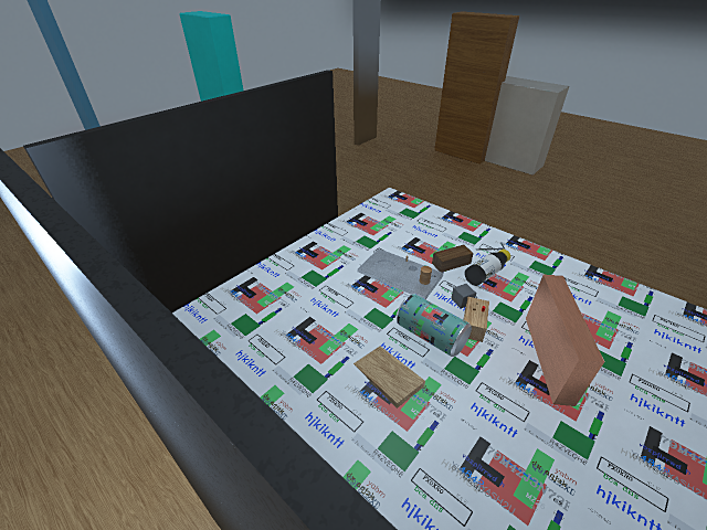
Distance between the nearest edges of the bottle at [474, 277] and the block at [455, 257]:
2.1 cm
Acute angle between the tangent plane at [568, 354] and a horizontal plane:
90°
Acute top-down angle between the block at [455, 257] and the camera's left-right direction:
22°
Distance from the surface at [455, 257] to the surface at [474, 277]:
6.3 cm
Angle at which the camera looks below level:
39°
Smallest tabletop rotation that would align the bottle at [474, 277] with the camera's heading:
51°
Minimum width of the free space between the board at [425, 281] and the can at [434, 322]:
4.5 cm
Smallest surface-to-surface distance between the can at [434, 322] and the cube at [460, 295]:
6.6 cm
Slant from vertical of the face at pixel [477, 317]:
88°
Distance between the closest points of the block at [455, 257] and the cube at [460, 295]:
7.8 cm
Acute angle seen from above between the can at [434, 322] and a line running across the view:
41°
